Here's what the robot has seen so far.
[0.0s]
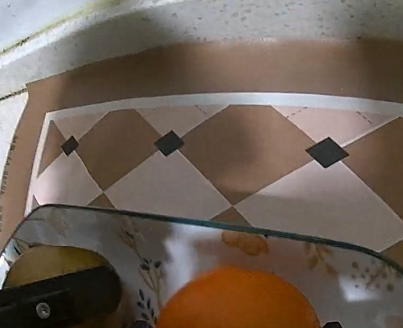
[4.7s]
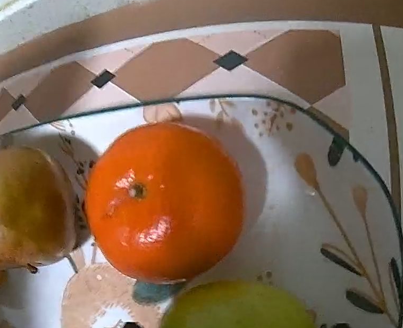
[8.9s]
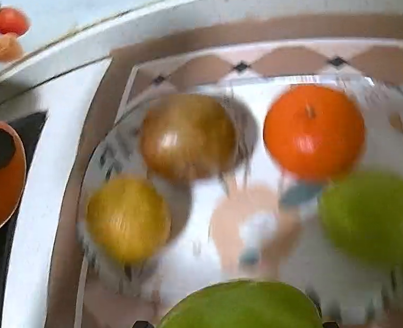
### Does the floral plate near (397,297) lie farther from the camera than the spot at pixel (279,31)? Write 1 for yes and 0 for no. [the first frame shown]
0

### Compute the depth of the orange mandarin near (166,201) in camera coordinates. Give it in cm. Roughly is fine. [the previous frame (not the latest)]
Maybe 11 cm.

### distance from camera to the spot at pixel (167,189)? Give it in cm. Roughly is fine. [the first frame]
The depth is 17 cm.

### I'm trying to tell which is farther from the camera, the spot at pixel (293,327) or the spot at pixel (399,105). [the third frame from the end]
That would be the spot at pixel (399,105).

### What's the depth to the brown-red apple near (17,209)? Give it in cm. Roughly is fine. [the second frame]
12 cm.

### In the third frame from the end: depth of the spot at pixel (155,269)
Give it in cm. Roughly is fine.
Depth: 15 cm.

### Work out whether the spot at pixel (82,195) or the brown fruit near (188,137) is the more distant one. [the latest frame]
The spot at pixel (82,195) lies farther out.

